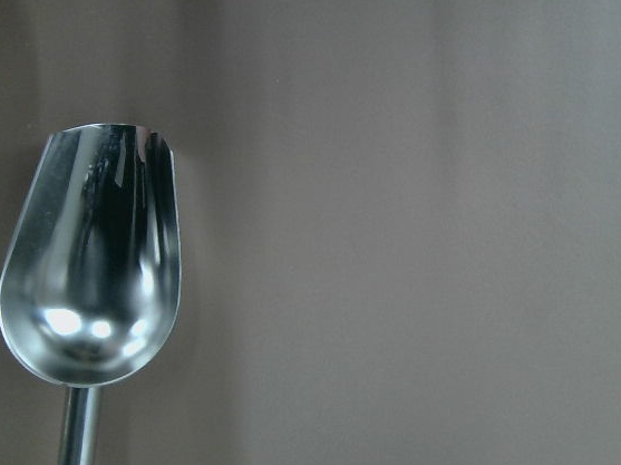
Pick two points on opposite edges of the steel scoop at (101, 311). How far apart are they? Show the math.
Actual span ≈ 9.3 cm
Endpoints: (0, 285), (170, 329)
Span in pixels = sqrt((170 - 0)^2 + (329 - 285)^2) = 176 px
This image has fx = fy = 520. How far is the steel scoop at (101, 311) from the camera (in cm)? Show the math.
Depth = focal length * actual span / span in pixels = 520 * 9.3 / 176 = 27.5 cm
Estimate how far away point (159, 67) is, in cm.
30.6
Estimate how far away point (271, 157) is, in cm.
31.5
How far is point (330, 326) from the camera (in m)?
0.328
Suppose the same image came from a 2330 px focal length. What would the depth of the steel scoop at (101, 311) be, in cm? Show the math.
Depth = focal length * actual span / span in pixels = 2330 * 9.3 / 176 = 123.1 cm
